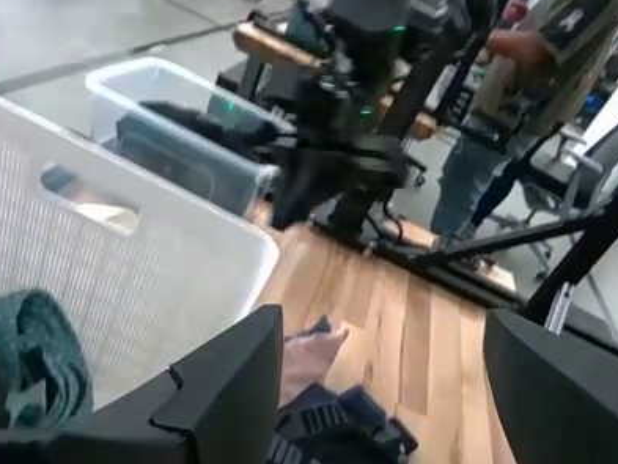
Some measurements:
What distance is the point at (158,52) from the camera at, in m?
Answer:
3.698 m.
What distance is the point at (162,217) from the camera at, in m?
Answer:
0.382 m.
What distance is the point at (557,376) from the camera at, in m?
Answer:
0.073 m.
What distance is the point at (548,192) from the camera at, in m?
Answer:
3.031 m.
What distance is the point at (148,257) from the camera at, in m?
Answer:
0.396 m.
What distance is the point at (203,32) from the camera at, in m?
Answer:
4.481 m.
